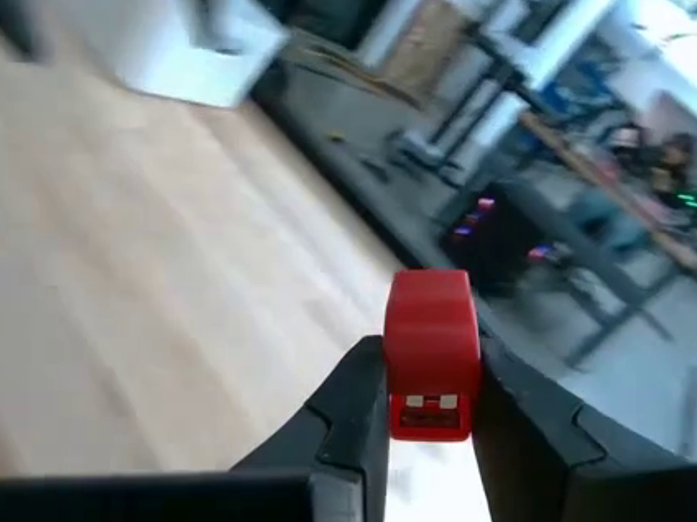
Between the small red plastic stapler at (433,357) and the surface at (548,104), the distance is 3.55 meters.
Between the surface at (242,320) and the surface at (683,368), the distance is 4.43 meters.
Between the surface at (138,322) and the surface at (201,232), the distance is 0.09 meters.
Between the surface at (520,141) and the surface at (375,107), the distance is 1.65 meters.
